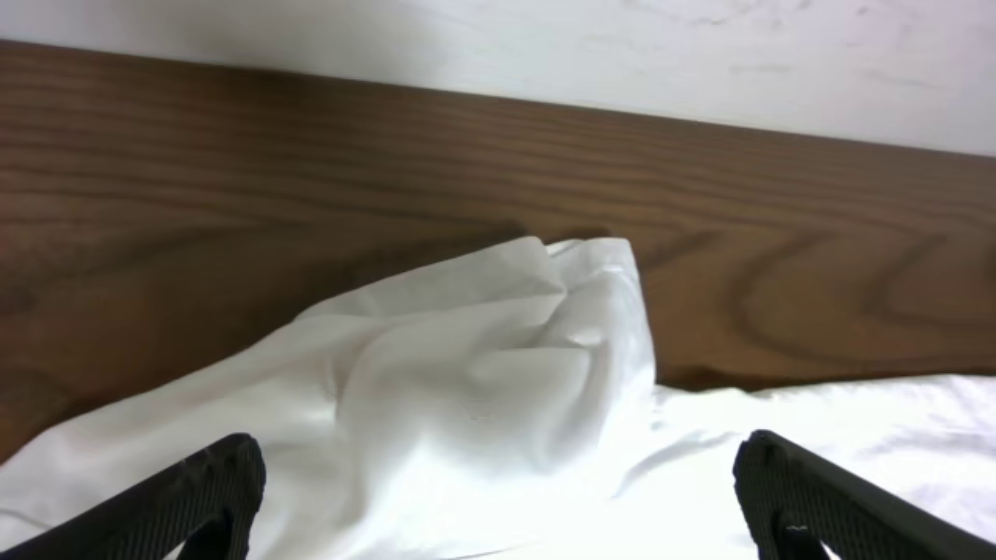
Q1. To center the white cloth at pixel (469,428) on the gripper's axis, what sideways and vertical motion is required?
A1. Left by 1.0cm / down by 3.8cm

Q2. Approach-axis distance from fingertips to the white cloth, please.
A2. Around 5.0cm

